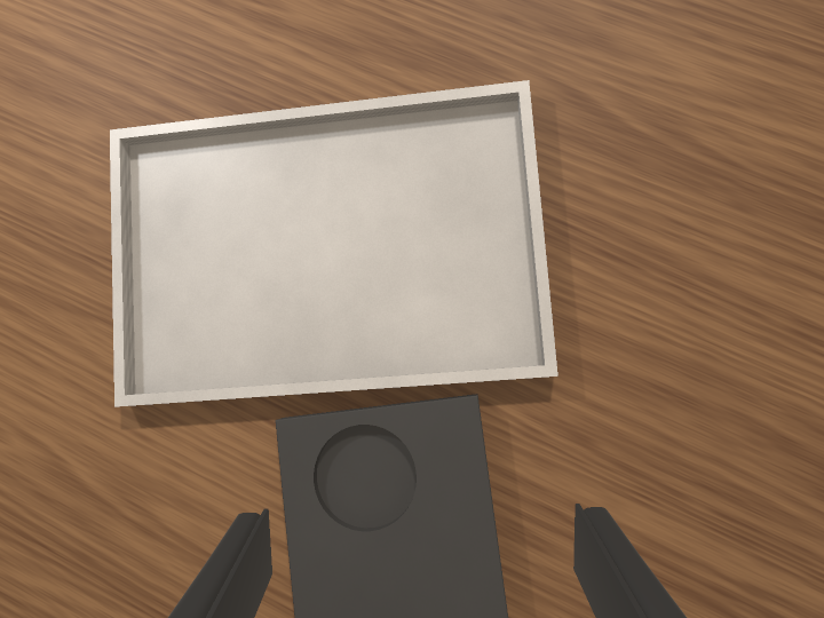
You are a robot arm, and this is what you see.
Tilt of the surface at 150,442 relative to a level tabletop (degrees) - 0 degrees
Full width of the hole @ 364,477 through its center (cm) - 5 cm
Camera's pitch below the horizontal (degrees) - 82 degrees
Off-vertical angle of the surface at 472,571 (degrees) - 90 degrees
